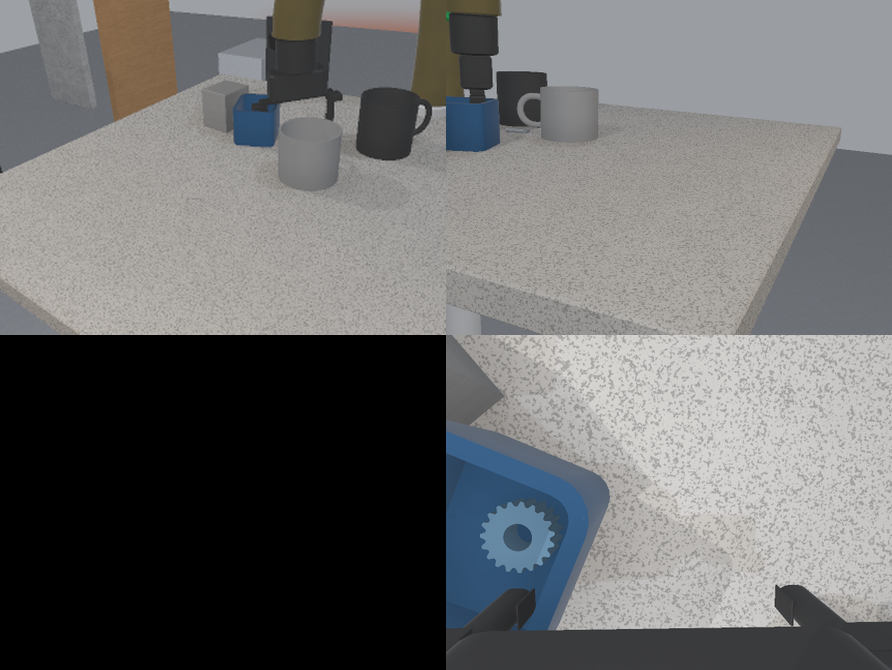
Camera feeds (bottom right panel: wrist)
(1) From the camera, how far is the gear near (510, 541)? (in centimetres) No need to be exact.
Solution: Maybe 13 centimetres.
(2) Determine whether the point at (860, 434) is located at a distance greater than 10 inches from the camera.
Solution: No
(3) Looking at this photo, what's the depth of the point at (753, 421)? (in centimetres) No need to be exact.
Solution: 15 centimetres or so.
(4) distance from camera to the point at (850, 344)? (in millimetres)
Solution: 149 millimetres.
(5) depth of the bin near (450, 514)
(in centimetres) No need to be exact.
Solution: 14 centimetres.
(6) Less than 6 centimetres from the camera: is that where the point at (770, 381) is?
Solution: No
